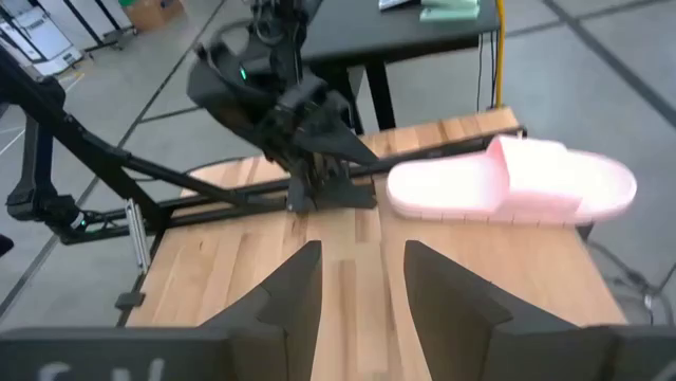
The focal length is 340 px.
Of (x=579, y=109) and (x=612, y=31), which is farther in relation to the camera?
(x=612, y=31)

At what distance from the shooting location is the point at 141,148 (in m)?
2.843

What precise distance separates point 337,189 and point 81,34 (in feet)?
21.065

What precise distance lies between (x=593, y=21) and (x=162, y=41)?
16.326 ft

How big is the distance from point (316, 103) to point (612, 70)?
2.507m

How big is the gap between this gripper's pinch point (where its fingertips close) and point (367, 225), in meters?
0.514

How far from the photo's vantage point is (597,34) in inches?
92.05

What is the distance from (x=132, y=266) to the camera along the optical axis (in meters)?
0.715

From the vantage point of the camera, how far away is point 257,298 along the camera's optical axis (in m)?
0.066

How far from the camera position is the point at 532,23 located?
2.664 m

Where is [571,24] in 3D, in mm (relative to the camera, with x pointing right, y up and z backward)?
(1767, 1243, -2500)

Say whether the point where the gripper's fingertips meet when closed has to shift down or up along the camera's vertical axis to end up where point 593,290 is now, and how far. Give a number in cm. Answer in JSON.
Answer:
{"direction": "down", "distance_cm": 10.8}

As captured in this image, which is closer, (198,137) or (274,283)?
(274,283)

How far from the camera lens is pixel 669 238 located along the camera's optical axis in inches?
52.04

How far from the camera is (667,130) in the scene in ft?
5.449

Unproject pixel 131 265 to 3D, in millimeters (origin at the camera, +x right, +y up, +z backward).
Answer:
(-427, -153, -715)

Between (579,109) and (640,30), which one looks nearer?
(579,109)

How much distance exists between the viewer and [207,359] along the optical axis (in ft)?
0.112

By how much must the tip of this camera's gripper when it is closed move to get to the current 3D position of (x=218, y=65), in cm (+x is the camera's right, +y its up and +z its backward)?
(-13.3, 15.4, -25.2)

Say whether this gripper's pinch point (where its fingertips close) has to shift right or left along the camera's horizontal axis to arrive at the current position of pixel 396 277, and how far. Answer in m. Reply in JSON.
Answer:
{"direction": "right", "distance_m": 0.088}

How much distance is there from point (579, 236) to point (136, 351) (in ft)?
1.966

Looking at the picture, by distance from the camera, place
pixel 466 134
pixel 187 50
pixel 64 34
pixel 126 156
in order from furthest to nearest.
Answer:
1. pixel 64 34
2. pixel 187 50
3. pixel 466 134
4. pixel 126 156

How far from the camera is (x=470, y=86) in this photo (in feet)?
7.295

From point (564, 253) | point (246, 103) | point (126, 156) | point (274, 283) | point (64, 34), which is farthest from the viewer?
point (64, 34)

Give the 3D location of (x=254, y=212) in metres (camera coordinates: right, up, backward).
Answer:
(-0.166, -0.040, -0.708)

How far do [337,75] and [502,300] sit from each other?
2.728ft

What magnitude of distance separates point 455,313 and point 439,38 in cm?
76.0
